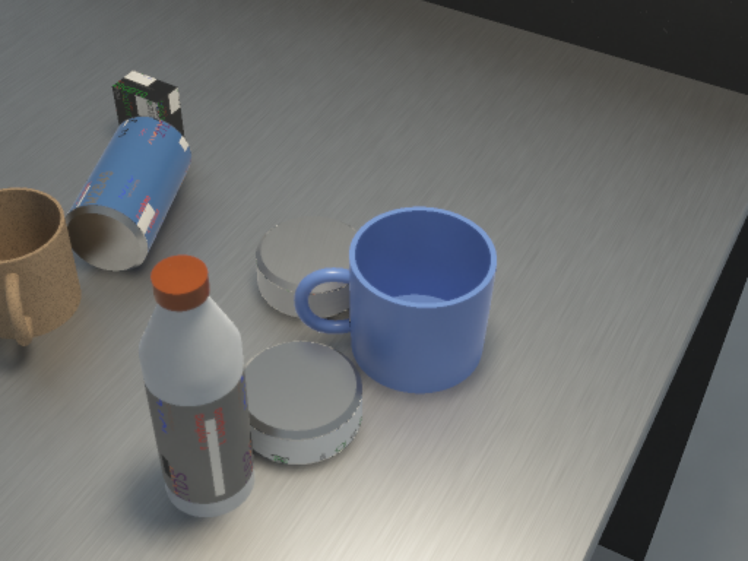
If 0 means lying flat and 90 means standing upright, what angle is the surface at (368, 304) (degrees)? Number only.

89

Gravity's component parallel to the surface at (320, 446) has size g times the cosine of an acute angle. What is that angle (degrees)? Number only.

0

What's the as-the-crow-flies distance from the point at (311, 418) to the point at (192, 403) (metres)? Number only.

0.113

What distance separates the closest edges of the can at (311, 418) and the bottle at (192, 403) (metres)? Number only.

0.005

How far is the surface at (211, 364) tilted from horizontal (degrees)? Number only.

67

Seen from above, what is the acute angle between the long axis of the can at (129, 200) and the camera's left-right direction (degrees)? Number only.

80

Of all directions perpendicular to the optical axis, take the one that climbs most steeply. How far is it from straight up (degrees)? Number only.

44

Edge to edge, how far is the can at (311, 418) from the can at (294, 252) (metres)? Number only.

0.047

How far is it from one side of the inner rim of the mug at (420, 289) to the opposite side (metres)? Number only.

0.092

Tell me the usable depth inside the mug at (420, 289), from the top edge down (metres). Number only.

0.083

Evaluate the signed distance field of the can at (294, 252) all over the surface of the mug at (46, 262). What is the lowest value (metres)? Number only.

0.133

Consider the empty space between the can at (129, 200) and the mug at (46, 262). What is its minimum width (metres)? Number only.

0.005

